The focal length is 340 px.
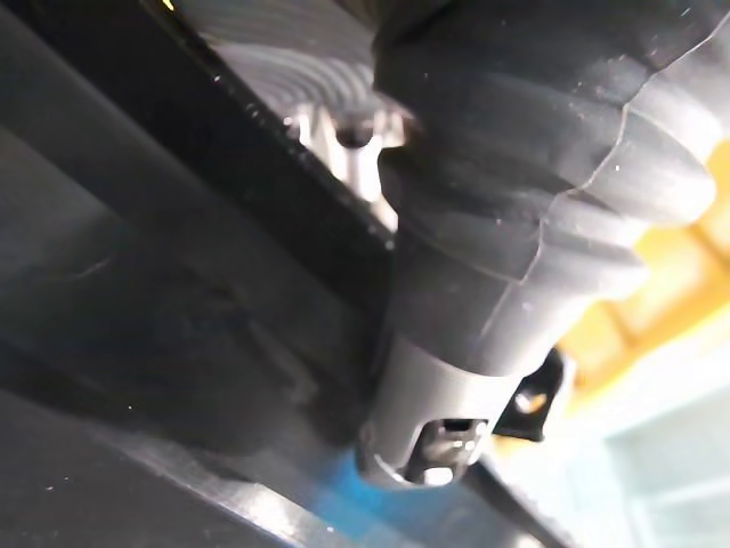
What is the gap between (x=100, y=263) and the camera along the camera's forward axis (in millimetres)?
77

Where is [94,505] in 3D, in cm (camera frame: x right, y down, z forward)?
(-7.1, 5.5, 8.5)

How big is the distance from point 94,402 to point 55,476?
0.067ft

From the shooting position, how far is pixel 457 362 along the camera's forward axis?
0.226 feet

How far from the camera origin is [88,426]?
8.2cm

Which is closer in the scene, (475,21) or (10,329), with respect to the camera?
(475,21)

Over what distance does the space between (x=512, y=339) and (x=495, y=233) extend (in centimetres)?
2.1

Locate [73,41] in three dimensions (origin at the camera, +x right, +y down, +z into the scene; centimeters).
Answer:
(-6.1, -4.8, 6.7)

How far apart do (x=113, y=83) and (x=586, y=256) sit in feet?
0.329

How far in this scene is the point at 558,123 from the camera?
0.053 m

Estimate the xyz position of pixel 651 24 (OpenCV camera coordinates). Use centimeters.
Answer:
(3.6, -3.4, 4.5)

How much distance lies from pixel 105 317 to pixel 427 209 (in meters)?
0.077

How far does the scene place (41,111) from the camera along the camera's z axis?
2.68 inches

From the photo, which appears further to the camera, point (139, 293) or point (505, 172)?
point (139, 293)

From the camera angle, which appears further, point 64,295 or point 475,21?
point 64,295

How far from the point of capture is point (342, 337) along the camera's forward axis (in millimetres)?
96

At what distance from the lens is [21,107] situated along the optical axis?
2.61 inches

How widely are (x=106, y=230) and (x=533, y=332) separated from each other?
9.4 cm

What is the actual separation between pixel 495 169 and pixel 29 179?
0.302 ft

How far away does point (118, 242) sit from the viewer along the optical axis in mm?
78

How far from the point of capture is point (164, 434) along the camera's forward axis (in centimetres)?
8.8
